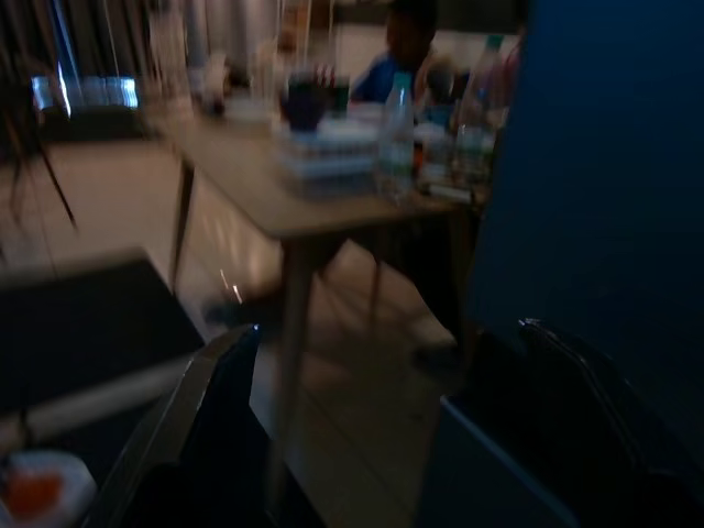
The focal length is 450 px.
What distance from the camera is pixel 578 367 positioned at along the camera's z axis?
0.270 ft

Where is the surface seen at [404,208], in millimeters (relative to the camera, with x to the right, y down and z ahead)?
(102, -99, 876)

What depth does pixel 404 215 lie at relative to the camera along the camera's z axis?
863 mm

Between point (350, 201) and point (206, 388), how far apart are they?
0.795 meters

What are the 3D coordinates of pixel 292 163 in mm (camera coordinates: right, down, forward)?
(-122, -193, 900)

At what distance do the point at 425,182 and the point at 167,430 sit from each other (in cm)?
89.2

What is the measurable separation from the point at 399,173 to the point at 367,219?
0.137m

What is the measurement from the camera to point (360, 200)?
87.1cm

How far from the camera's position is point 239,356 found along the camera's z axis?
92 mm

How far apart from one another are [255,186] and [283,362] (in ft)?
1.147

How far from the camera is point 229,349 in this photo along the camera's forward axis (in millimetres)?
90

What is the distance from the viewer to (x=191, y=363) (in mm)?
85

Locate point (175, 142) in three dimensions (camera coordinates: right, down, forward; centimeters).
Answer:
(-44.7, -29.4, 112.3)

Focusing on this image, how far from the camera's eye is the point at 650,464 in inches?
2.56

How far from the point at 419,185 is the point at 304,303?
0.344m

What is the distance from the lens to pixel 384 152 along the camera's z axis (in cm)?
88.0

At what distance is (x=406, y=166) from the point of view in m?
0.888
